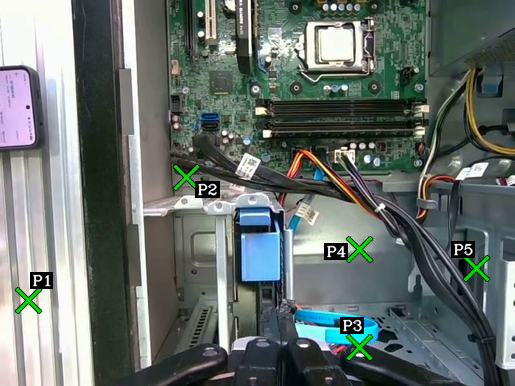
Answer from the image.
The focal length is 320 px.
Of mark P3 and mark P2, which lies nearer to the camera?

mark P3

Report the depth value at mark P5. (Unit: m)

0.31 m

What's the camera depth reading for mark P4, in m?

0.33 m

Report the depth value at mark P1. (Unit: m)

0.33 m

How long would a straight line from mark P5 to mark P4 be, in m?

0.11 m

